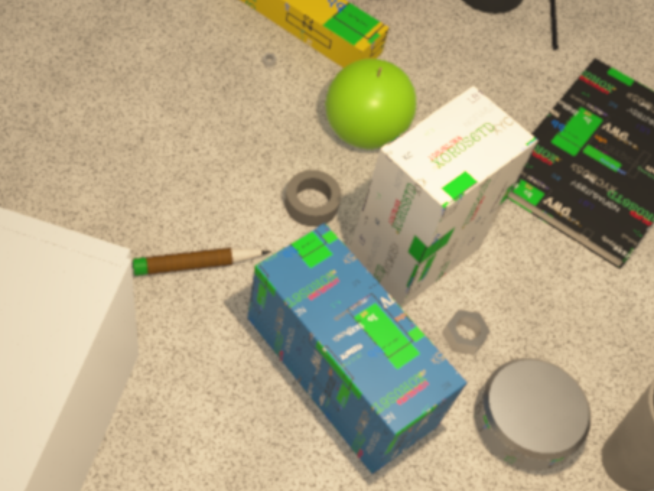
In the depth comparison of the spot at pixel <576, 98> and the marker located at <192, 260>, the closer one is the marker located at <192, 260>.
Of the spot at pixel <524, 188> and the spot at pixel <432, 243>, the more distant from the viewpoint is the spot at pixel <524, 188>.
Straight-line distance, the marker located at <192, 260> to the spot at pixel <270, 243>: 7.7 centimetres.
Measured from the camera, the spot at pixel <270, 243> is 84.2 centimetres away.
